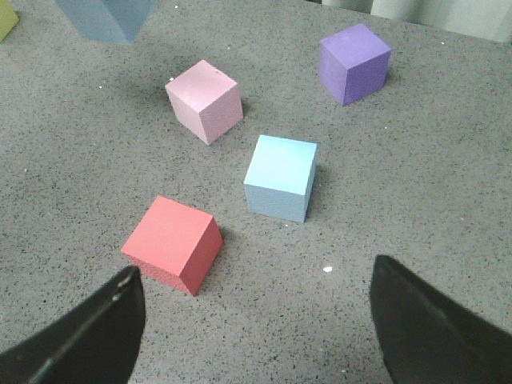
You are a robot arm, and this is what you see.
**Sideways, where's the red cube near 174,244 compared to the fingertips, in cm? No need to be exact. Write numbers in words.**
left by seven centimetres

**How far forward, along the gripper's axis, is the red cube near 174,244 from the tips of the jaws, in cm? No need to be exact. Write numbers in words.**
twenty centimetres

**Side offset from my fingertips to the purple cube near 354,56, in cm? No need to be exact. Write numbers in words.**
right by eleven centimetres

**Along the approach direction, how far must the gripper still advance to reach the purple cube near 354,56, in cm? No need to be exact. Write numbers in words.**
thirty-eight centimetres

